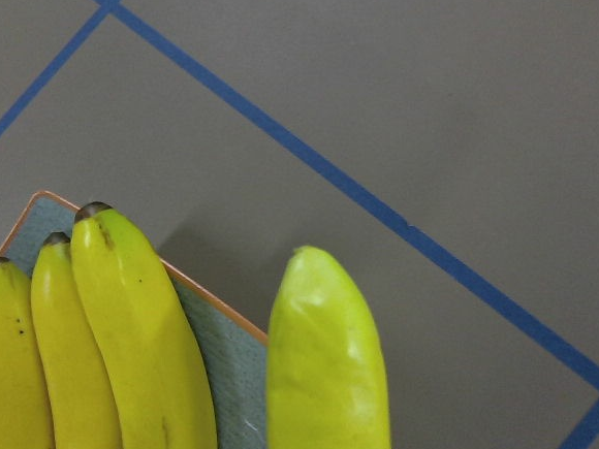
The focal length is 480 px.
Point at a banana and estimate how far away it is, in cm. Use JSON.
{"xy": [88, 437], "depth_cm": 21.4}
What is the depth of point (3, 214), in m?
0.341
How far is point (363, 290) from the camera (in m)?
0.268
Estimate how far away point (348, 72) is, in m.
0.296
